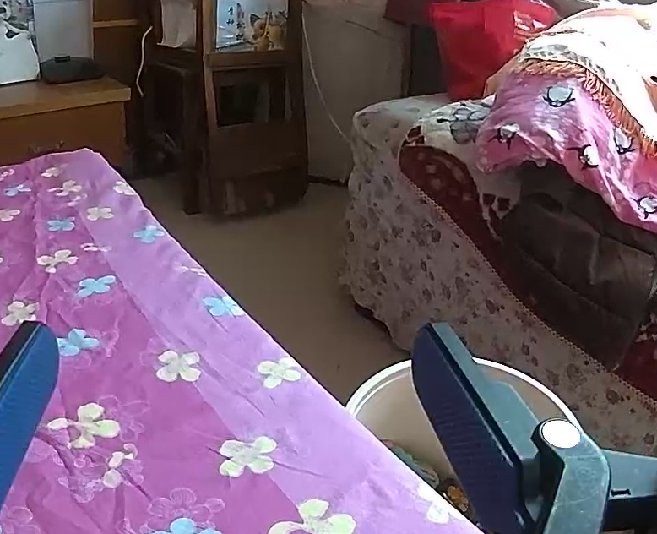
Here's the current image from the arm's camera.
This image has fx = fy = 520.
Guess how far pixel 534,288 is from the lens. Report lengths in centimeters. 75.4 centimeters
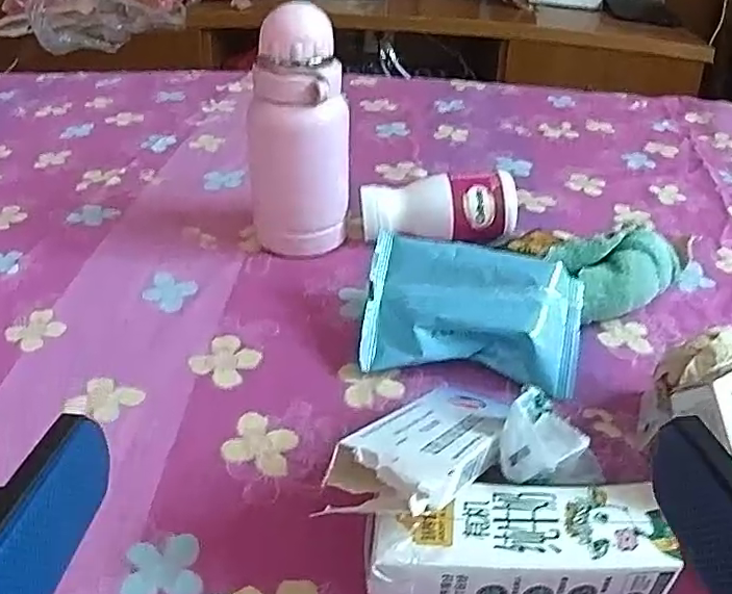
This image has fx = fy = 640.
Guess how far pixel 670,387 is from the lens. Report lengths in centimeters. 29.8 centimeters
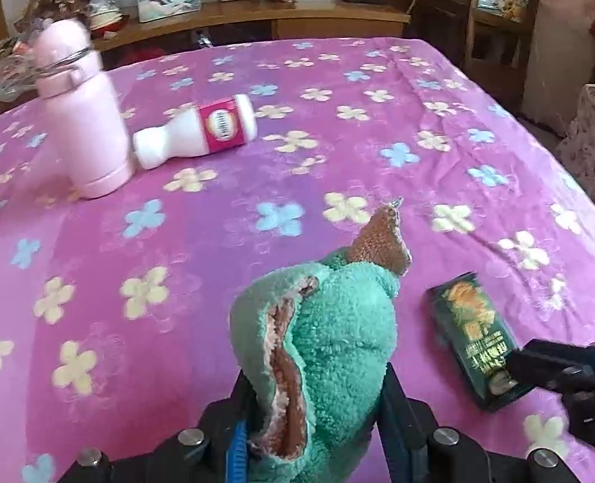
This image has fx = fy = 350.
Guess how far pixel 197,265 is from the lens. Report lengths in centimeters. 23.3 centimeters
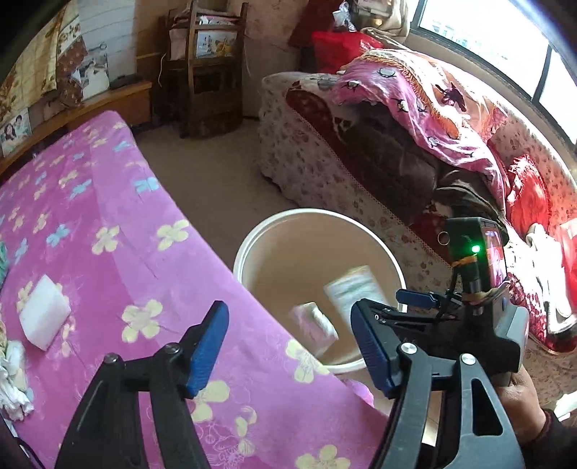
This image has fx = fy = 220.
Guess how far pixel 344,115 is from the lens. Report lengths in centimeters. 51.6 centimeters
